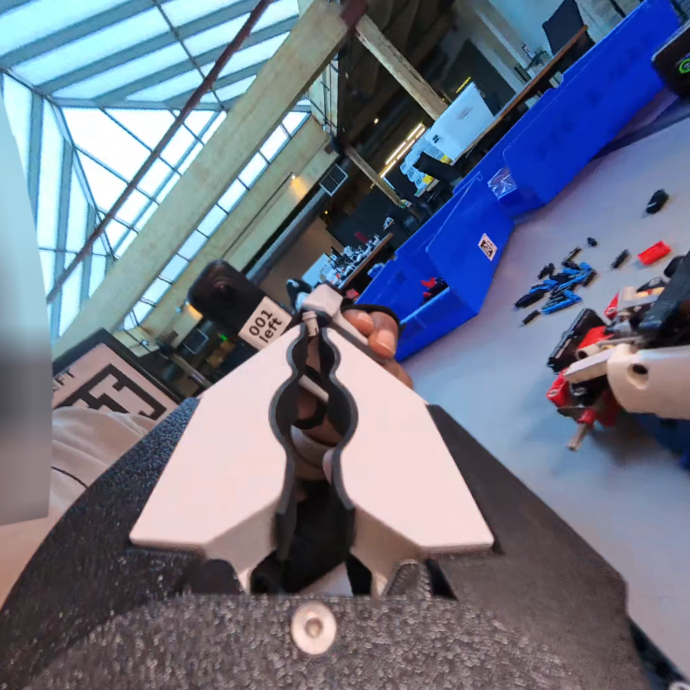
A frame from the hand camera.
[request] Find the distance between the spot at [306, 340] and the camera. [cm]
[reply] 12.4 cm
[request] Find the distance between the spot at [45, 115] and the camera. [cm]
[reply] 460.5 cm
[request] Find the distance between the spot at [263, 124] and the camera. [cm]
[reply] 490.7 cm
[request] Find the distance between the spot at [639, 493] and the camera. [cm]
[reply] 16.8 cm
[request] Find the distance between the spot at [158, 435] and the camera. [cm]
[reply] 8.0 cm
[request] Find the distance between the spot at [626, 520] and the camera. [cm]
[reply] 16.3 cm
